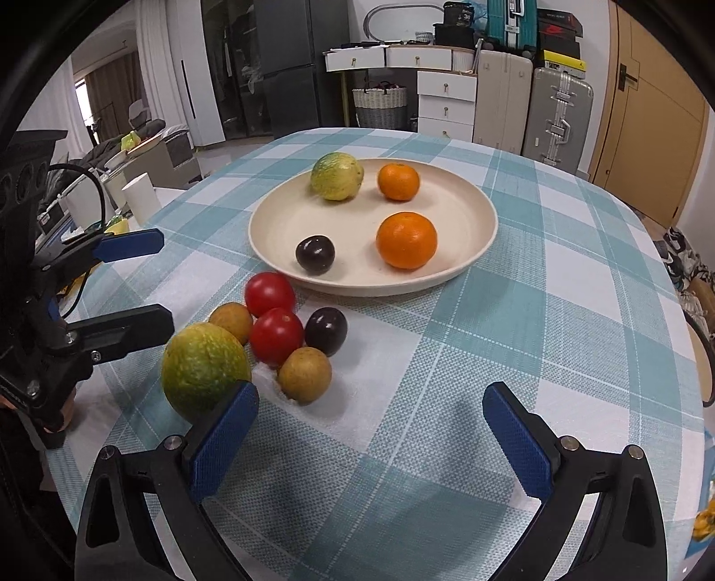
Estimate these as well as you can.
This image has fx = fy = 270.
<question>Of the two sideways gaps around the large yellow-green citrus at (x=203, y=371), is the gap to the left border the smaller one?</question>
<answer>yes</answer>
<question>To crop this photo so the large yellow-green citrus at (x=203, y=371) is cut out but the green-yellow citrus at (x=338, y=177) stays in, which side should be trimmed: right or left?</question>
<answer>left</answer>
<question>Lowering the maximum range of a depth filter until one of the dark plum or the large yellow-green citrus at (x=203, y=371) is dropped, which goes first?</question>
<answer>the dark plum</answer>
<question>If the two objects were actually the same size, which would look bigger in the image, the dark plum or the large yellow-green citrus at (x=203, y=371)?</question>
<answer>the large yellow-green citrus</answer>
